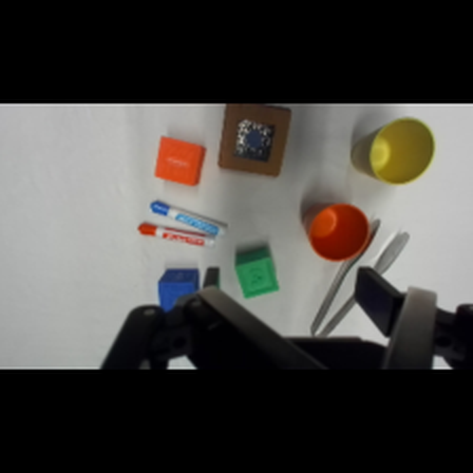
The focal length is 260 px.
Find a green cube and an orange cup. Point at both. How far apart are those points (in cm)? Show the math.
Green cube: at (254, 271), depth ≈ 39.8 cm
Orange cup: at (338, 231), depth ≈ 40.9 cm
Difference in the image plane ≈ 15.0 cm
Depth difference = 40.9 - 39.8 = 1.1 cm
Total distance = √(difference in the image plane² + depth difference²) = √(15.0² + 1.1²) = 15.0 cm
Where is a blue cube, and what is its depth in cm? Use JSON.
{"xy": [178, 288], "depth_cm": 39.8}
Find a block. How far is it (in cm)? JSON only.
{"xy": [254, 140], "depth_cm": 35.9}
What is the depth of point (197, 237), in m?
0.421
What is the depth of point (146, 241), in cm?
43.4
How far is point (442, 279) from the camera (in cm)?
45.0
